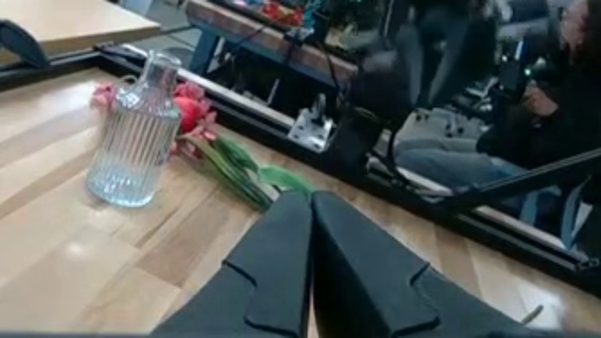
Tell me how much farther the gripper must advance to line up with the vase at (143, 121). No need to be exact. 35 cm
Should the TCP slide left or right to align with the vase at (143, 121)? left
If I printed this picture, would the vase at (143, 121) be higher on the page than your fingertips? yes
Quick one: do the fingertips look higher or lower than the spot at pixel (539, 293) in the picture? higher
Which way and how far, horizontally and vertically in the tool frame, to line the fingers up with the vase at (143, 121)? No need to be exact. 11 cm to the left, 11 cm down
